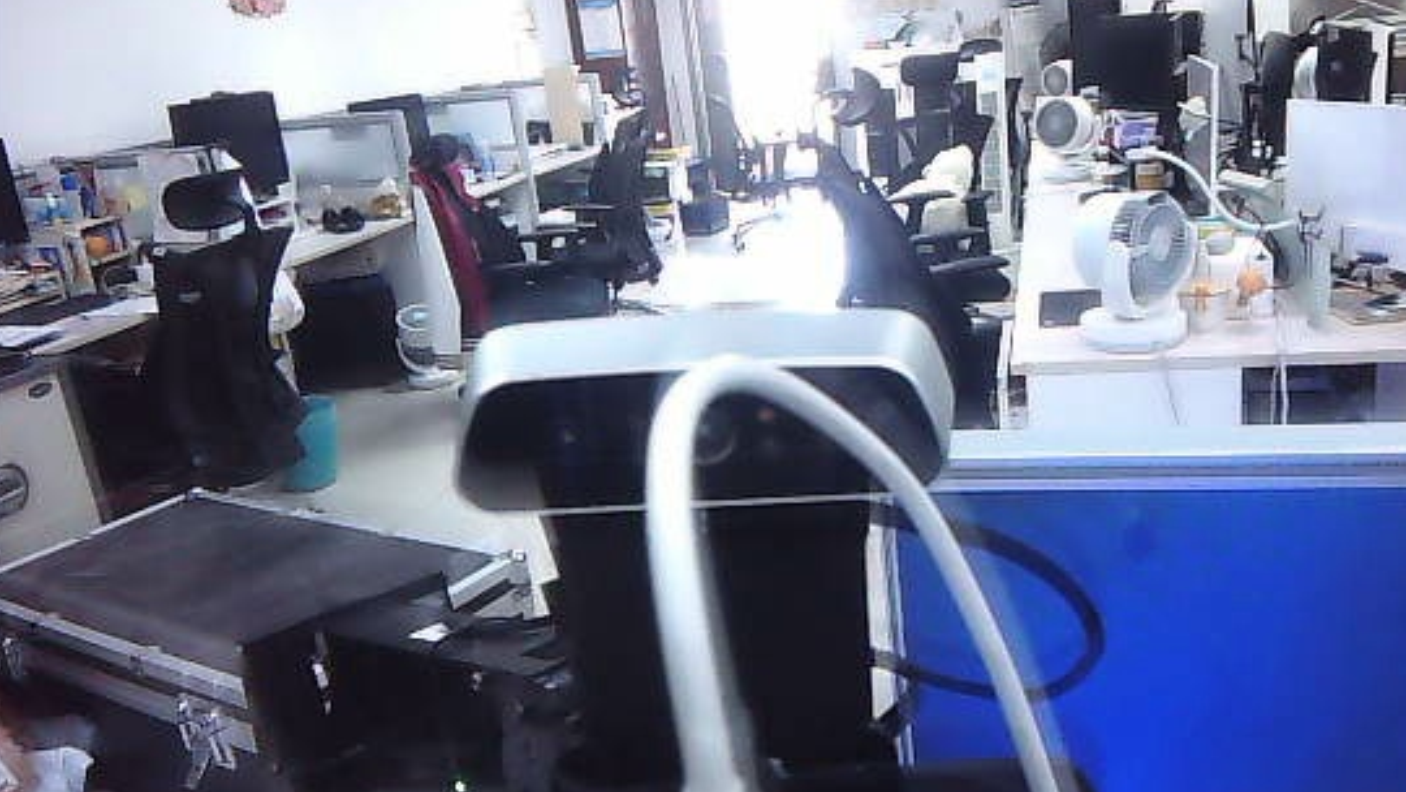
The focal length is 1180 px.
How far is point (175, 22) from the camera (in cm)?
403.6
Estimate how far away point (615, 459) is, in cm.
19.1
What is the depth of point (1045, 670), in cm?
64.9
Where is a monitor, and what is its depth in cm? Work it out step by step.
Pixel: (1, 207)
Opposite edges: (5, 149), (5, 243)
Size in the image = 243 − 149 = 94 px
Actual size ≈ 26.4 cm
Distance from the camera = focal length × actual size ÷ size in the image = 1180 × 26.4 ÷ 94 = 331.4 cm
